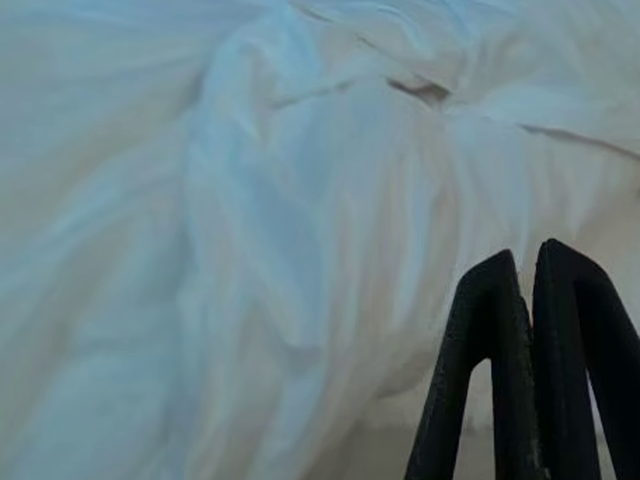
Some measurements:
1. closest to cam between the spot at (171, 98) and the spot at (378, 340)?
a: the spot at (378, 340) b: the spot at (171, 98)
a: the spot at (378, 340)
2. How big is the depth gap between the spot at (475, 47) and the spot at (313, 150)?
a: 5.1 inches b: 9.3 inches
b: 9.3 inches
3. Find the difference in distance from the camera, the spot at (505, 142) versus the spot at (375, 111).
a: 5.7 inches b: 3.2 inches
a: 5.7 inches
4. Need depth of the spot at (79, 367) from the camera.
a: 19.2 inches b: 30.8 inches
a: 19.2 inches
